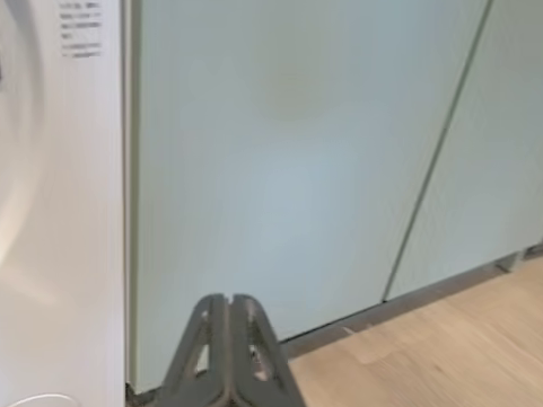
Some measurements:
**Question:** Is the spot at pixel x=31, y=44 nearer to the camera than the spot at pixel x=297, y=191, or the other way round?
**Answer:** The spot at pixel x=31, y=44.

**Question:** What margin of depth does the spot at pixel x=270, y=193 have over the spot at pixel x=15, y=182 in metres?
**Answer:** ~0.158 meters.

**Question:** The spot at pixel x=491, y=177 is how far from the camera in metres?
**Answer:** ~0.846 meters.

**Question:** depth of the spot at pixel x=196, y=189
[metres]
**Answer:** ~0.509 meters.

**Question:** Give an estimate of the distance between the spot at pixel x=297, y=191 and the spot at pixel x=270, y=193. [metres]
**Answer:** ~0.038 meters.

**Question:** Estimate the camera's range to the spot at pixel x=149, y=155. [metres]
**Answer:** ~0.459 meters.

